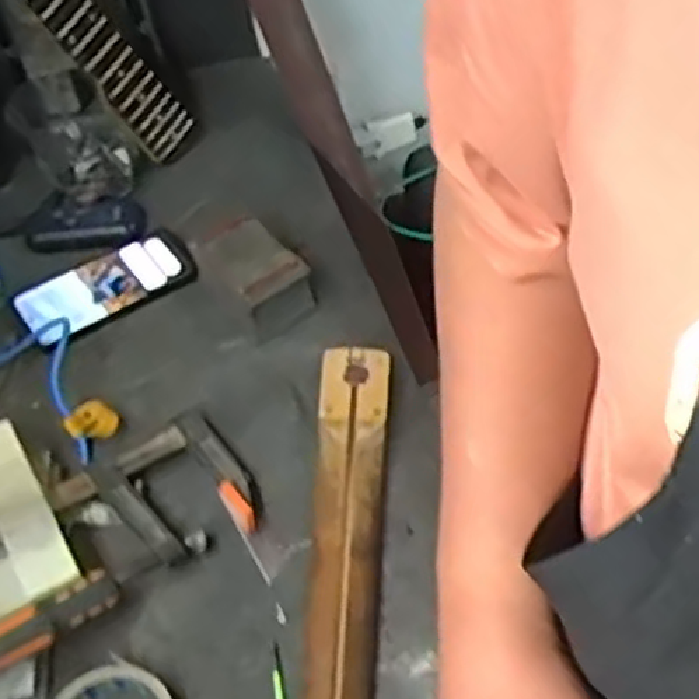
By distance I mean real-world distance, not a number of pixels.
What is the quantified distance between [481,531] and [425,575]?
317 millimetres

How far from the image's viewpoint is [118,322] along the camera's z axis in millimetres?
860

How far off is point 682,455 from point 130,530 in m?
0.565

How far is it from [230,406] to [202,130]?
0.380 metres

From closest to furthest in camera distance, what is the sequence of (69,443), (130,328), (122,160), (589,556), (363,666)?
1. (589,556)
2. (363,666)
3. (69,443)
4. (130,328)
5. (122,160)

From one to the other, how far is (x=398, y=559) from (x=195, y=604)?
0.157 metres

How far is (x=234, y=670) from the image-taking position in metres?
0.634

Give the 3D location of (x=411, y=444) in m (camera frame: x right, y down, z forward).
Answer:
(0.051, 0.079, 0.741)

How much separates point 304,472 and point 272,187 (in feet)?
1.273

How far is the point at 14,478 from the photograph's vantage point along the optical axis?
678mm

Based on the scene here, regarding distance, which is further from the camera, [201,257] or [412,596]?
[201,257]

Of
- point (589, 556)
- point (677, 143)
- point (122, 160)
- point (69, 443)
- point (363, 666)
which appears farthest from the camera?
point (122, 160)

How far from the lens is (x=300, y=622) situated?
2.150 ft

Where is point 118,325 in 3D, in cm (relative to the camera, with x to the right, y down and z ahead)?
(-21.0, -2.0, 86.0)

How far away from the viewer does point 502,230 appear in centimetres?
38.0

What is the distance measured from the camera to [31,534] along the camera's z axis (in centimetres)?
66.3

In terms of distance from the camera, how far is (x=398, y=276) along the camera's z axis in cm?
109.9

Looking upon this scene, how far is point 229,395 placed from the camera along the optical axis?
79.6 cm

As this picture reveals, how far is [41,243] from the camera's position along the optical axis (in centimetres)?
93.0

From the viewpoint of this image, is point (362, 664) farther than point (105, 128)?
No

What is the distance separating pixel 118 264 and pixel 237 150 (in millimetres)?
218

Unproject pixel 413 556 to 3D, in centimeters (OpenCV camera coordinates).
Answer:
(5.0, 16.0, 68.5)

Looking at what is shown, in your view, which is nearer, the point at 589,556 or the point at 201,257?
the point at 589,556
